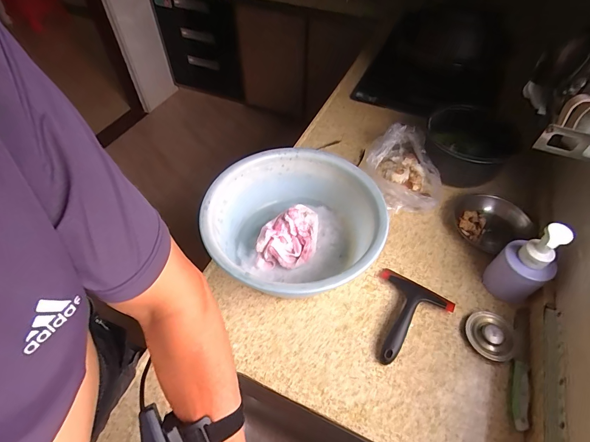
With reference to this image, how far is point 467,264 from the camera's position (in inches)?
26.10

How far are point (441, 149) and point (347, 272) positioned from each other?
1.300 feet

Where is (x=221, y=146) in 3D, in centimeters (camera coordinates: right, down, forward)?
(-41.3, -42.2, 187.8)

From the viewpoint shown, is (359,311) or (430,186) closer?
(359,311)

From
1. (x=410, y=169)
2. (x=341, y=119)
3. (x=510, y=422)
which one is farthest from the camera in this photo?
(x=341, y=119)

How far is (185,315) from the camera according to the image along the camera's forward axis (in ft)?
1.018

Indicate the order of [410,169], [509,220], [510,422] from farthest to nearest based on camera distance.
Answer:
[410,169] → [509,220] → [510,422]

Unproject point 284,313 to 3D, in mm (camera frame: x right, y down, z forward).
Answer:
(-19, 166, 600)

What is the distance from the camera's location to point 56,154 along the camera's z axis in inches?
8.21

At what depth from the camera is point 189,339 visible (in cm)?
31.3

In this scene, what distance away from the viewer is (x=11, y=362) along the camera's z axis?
20.9 cm

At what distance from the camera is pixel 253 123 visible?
2098 mm

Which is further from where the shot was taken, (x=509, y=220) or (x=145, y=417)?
(x=509, y=220)

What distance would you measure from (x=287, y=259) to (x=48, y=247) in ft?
1.501

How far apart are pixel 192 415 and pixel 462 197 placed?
0.686 m

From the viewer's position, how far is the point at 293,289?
0.497m

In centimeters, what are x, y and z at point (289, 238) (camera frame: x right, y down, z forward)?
(-1.2, 3.5, 65.4)

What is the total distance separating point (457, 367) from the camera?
54.8 centimetres

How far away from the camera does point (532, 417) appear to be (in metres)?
0.476

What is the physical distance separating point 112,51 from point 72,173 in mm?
2244

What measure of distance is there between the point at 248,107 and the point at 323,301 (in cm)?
180.1

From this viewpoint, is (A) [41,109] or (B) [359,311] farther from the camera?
(B) [359,311]

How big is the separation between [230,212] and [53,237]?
0.465 meters
